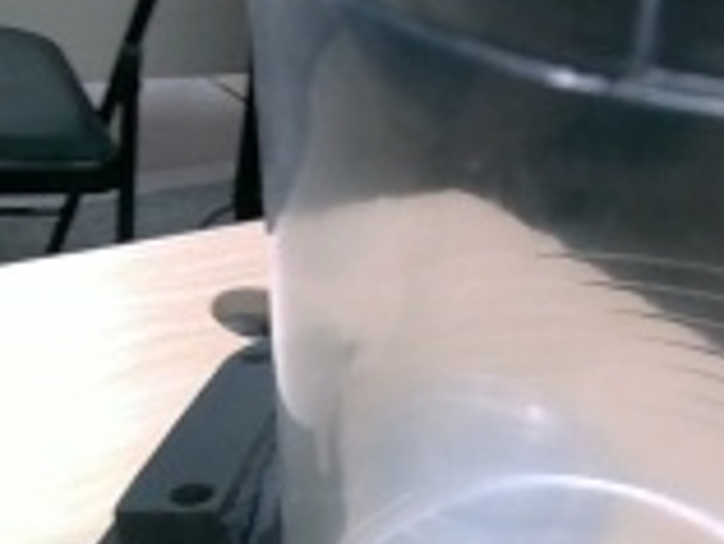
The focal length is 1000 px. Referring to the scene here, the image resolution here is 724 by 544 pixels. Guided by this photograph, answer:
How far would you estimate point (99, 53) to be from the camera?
1654 mm

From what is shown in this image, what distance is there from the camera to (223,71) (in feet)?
6.510

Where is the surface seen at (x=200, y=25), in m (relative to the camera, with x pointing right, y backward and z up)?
(-0.283, -1.904, 0.444)

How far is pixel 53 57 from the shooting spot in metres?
1.374

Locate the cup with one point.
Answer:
(721, 311)

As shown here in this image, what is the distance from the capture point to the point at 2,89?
124.7 cm

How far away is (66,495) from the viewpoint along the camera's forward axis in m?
0.401

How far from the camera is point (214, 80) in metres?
2.081

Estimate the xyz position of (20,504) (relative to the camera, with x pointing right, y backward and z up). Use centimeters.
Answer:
(-12.7, -39.4, -8.9)

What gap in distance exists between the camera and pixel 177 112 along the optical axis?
2.020 metres

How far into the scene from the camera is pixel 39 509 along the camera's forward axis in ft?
1.288
